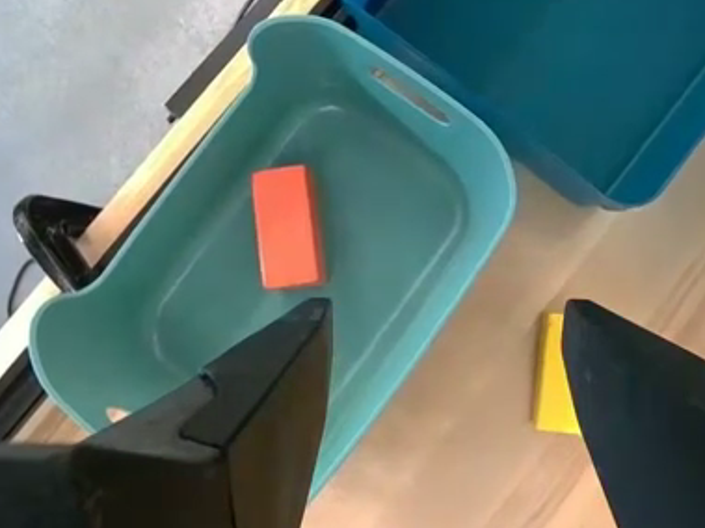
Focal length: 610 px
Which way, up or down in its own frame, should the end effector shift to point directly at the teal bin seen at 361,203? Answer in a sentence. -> You'd move down.
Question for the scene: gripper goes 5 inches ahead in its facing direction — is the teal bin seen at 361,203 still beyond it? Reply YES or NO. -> YES
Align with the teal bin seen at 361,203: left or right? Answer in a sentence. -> The answer is left.
